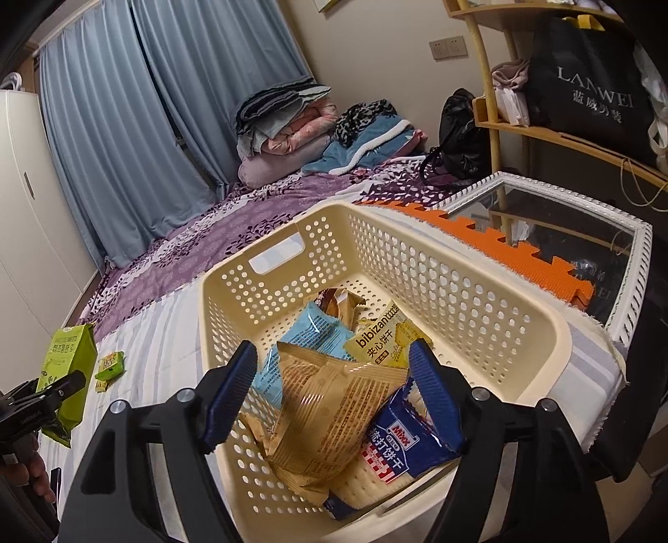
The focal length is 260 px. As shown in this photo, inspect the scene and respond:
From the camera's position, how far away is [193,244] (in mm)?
1032

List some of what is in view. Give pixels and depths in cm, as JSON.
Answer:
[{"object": "blue cracker pack", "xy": [401, 442], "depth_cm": 11.0}, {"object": "light blue pack", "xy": [309, 333], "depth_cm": 20.5}, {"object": "cream perforated basket", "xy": [459, 292], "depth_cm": 17.0}, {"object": "yellow biscuit pack", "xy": [380, 341], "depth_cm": 20.0}, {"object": "tan snack pack", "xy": [325, 413], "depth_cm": 12.4}]

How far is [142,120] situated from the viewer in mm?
1002

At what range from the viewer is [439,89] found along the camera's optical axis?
79.0cm

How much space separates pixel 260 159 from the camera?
127.2 cm

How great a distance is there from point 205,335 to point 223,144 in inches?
63.48

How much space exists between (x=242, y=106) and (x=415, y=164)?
90.3 cm

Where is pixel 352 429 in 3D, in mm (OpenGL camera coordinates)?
(10, -82, -120)

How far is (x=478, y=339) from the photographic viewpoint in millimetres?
170

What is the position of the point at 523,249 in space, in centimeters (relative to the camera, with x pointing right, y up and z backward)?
(25.6, 3.4, -27.6)

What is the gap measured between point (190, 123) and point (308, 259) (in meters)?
1.461

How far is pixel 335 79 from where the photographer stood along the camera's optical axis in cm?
128.4

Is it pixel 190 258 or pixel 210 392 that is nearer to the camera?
pixel 210 392

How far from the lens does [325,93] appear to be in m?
1.127

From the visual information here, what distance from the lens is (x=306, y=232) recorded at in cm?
30.3

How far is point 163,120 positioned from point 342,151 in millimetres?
1071

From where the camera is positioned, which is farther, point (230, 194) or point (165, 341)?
point (230, 194)

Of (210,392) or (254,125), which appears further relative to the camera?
(254,125)
